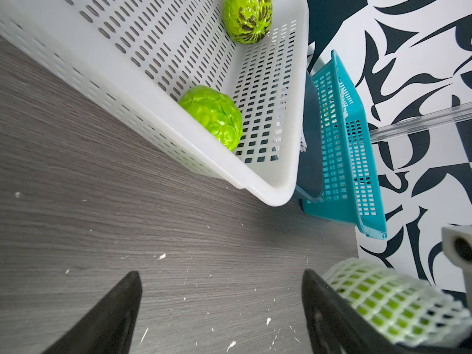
gripper to the bare green custard apple @ (246, 14): go left or go right? Answer: right
Work out how much the end effector should move sideways and vertically to point at the white basket @ (130, 50). Answer: left 8.7 cm; up 9.9 cm
Estimate how far from the lens the white basket @ (130, 50) is. Answer: 19.9 cm
Is the bare green custard apple @ (246, 14) still farther away than 10 cm along the line the tool tip is pointing? Answer: yep
How far is the bare green custard apple @ (246, 14) displaced vertically from the end effector's aim, in the end effector frame? Answer: up 14.6 cm
